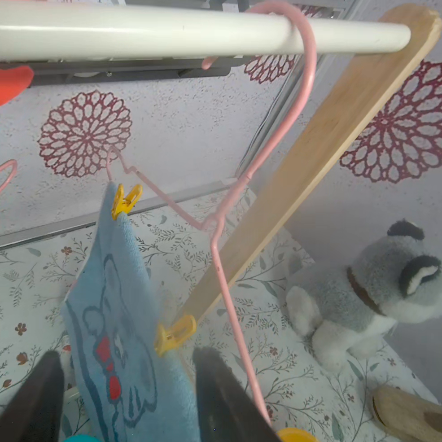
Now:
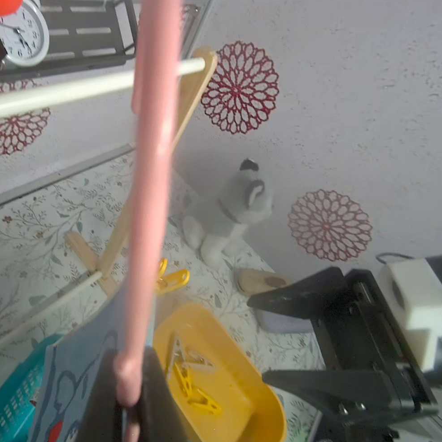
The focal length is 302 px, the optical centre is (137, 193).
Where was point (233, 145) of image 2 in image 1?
[373, 197]
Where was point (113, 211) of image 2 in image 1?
[192, 260]
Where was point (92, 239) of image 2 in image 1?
[161, 293]
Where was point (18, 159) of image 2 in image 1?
[89, 184]
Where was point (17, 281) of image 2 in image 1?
[62, 329]
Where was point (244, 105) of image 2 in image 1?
[398, 143]
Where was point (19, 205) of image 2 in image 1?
[83, 235]
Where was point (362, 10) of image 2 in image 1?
out of view
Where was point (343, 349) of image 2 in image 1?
out of view
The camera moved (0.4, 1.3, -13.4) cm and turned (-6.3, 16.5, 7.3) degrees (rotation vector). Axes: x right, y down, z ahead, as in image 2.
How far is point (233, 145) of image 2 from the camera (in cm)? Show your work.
Same point in image 1: (373, 197)
Lens distortion: small
Corrected for the turn = (373, 197) rotated by (6.3, -16.5, -7.3) degrees = (254, 145)
Parallax in x = 254 - 233 = 21 px
Pixels from centre = 254 - 137 = 117 px
Depth = (focal length * move right - pixels from centre * move ahead) / parallax = (302 * 0.4 - 117 * (-13.4)) / 21 = (120.8 - (-1567.8)) / 21 = 1688.6 / 21 = 80.4 cm
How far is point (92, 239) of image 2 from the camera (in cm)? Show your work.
Same point in image 1: (161, 293)
Lens distortion: small, but non-square pixels can throw off triangulation
Depth by eye ≈ 66.9 cm
